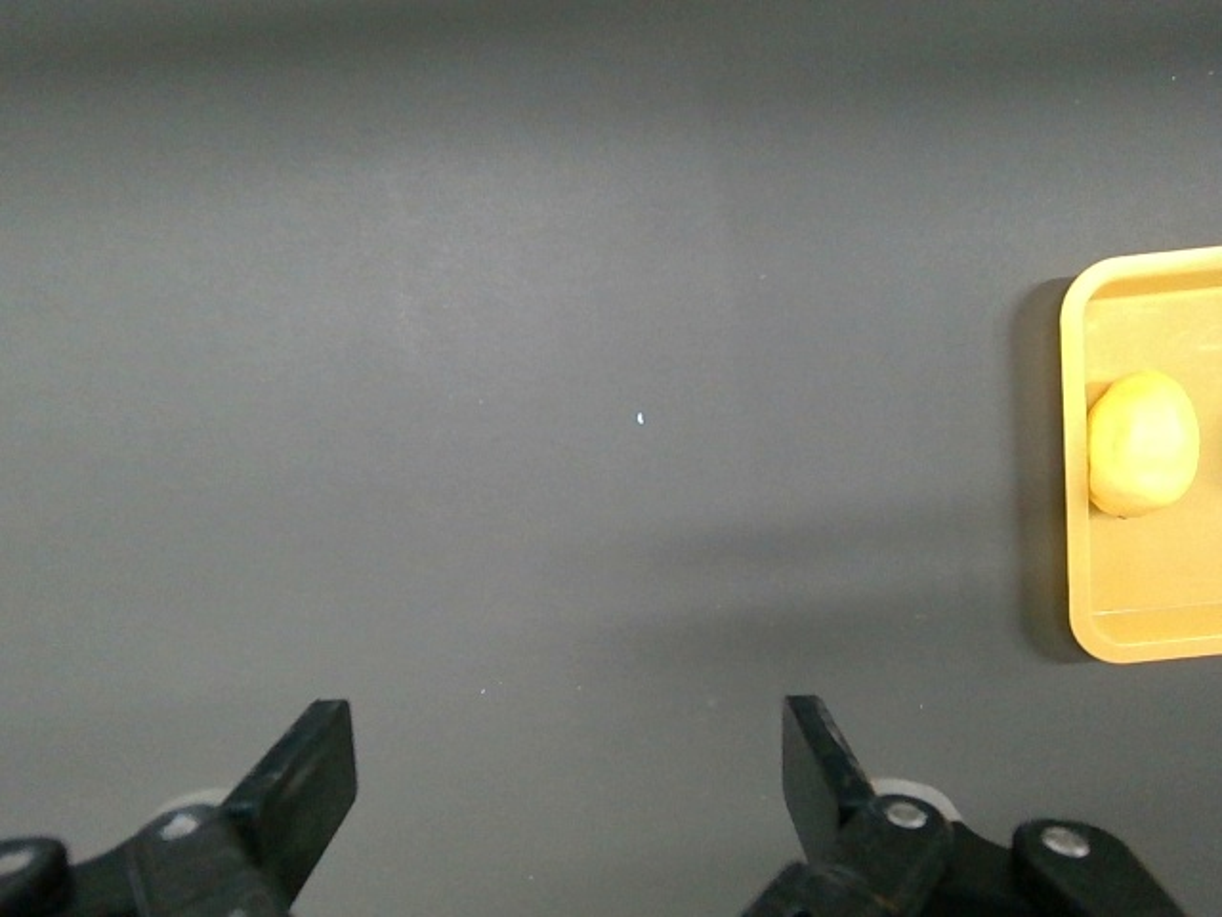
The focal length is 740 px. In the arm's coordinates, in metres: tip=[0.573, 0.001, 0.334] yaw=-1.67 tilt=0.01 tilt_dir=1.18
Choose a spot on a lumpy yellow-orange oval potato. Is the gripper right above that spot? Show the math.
Lumpy yellow-orange oval potato: at (1142, 430)
Where the gripper would land: (607, 515)
Offset right in the picture: about 0.329 m
Offset up in the picture: about 0.053 m
Picture right, in the arm's axes = (cos(yaw), sin(yaw)) = (cos(-1.67), sin(-1.67)) = (-0.099, -0.995)
Picture up, in the arm's axes = (-sin(yaw), cos(yaw)) = (0.995, -0.099)
Move = offset right * picture right + offset up * picture up = 0.329 * (-0.099, -0.995) + 0.053 * (0.995, -0.099) = (0.020, -0.333) m
Goal = tip + move = (0.573, 0.001) + (0.020, -0.333) = (0.593, -0.332) m
Length of the move = sqrt(0.020^2 + (-0.333)^2) = 0.334 m
Lined up (within 0.02 m)? 0.334 >= 0.02, so no
